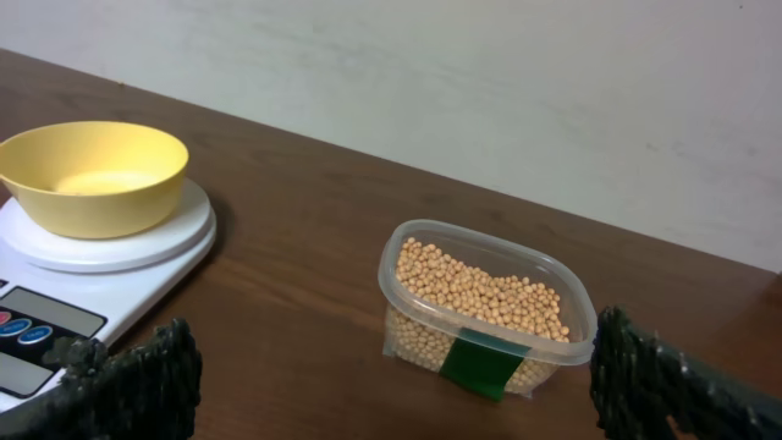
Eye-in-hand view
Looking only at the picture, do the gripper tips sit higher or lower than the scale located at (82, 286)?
Lower

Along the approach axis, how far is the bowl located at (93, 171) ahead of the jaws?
Approximately 24.4 centimeters

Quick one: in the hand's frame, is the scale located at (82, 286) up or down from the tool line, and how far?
Down by 8.2 centimeters

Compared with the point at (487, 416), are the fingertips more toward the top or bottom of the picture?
Top

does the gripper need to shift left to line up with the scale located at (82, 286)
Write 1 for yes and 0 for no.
1

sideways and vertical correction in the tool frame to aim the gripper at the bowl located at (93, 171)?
Left by 25.0 centimeters / down by 3.1 centimeters

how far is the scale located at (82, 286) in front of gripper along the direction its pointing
Approximately 14.9 centimeters

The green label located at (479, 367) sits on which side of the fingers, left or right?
Right

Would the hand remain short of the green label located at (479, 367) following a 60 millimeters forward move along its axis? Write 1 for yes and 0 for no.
1

